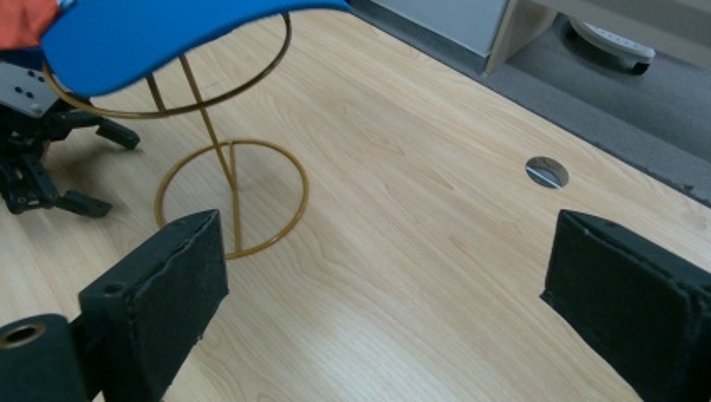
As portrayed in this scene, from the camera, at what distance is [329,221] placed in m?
0.373

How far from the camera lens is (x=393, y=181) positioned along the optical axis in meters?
0.407

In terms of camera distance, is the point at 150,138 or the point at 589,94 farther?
the point at 589,94

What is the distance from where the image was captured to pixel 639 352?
0.219 ft

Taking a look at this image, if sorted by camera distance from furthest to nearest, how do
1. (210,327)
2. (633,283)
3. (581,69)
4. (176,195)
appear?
(581,69)
(176,195)
(210,327)
(633,283)

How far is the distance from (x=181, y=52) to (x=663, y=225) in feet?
1.553

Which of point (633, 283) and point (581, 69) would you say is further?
point (581, 69)

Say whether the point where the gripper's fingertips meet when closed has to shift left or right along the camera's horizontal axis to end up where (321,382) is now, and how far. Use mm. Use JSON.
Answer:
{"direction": "left", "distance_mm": 35}

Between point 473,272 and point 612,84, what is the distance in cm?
165.7

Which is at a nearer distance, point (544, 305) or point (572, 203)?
point (544, 305)

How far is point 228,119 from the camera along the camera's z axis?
459mm

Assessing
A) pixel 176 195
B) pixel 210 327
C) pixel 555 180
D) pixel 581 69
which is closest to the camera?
pixel 210 327

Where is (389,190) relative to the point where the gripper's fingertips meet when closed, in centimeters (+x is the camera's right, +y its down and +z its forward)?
(3.0, -1.8, 28.8)

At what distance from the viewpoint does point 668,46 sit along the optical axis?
110.1cm

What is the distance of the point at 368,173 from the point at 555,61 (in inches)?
64.35

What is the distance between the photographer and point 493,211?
1.273 feet

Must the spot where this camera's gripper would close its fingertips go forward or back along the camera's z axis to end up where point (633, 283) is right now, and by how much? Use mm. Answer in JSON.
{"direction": "back", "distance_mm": 45}

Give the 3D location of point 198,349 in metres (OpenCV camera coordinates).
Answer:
(-0.127, 0.121, 0.295)

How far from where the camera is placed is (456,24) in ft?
4.926

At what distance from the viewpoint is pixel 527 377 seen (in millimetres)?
291

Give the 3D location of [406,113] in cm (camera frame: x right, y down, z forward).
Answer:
(6.8, -11.5, 47.7)

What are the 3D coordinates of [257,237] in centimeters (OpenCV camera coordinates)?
(-9.6, 3.6, 35.9)

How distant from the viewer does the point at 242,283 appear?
330 mm

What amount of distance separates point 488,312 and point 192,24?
30.7cm

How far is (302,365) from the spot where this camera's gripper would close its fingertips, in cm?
22.4

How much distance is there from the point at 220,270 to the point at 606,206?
43.7cm

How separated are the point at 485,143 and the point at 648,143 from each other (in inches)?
50.92
